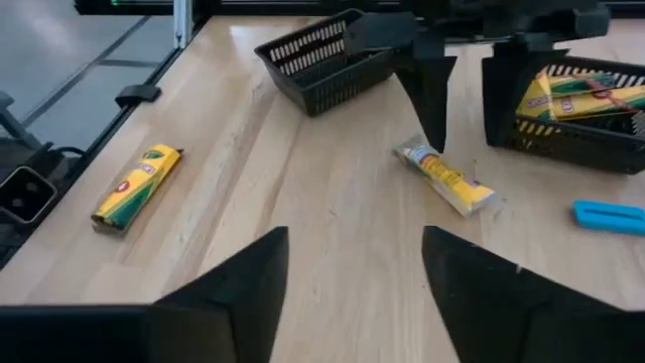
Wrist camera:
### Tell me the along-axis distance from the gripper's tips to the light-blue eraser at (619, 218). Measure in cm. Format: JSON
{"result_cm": 14.4}

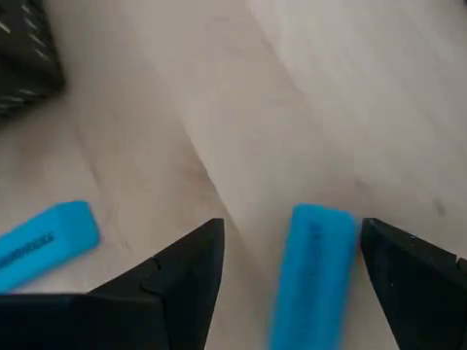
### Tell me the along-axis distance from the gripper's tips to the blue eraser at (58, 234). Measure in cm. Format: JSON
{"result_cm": 2.1}

